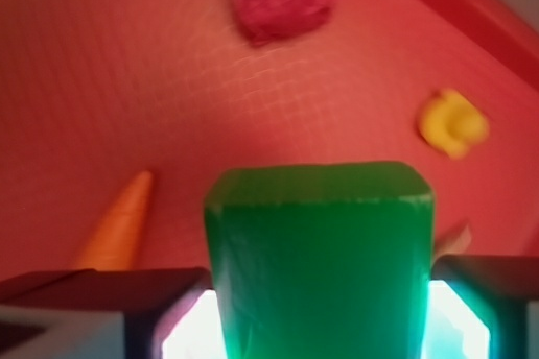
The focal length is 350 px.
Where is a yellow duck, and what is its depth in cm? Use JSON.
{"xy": [452, 125], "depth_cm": 18.8}
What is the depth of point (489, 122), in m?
0.211
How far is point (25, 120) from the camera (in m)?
0.160
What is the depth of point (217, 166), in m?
0.184
